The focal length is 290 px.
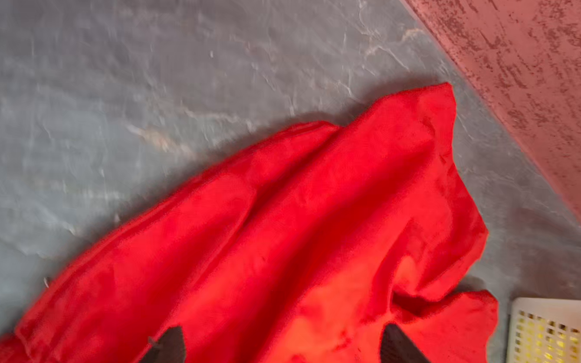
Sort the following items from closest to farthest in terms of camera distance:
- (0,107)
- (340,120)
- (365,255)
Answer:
(0,107), (365,255), (340,120)

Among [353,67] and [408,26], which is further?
[408,26]

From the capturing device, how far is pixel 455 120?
433 millimetres

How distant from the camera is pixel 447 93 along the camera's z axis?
0.38 m

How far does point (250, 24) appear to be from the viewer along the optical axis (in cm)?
27.7

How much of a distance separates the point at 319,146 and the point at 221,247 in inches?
5.23

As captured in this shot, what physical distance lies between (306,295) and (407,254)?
136mm

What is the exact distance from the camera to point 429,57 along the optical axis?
0.41 m

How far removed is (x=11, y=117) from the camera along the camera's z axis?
0.19m

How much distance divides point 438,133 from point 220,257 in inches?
11.66

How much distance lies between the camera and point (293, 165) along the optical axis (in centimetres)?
28.7

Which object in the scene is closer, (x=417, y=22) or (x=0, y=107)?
(x=0, y=107)

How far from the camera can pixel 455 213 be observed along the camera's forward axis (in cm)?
40.1

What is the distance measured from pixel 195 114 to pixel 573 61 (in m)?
0.47

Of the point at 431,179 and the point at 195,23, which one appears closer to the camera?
the point at 195,23

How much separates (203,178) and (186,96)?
6.8 cm

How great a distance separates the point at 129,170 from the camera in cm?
22.6

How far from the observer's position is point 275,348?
255mm

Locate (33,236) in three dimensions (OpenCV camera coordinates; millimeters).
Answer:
(-177, 35, 196)

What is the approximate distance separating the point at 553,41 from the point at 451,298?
32.7 cm

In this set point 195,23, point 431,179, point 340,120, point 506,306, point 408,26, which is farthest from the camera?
point 506,306

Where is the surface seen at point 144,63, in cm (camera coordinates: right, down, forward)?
(-11.8, -8.8, 23.0)

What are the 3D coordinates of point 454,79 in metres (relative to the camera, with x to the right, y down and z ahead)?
(0.240, -0.141, 0.434)
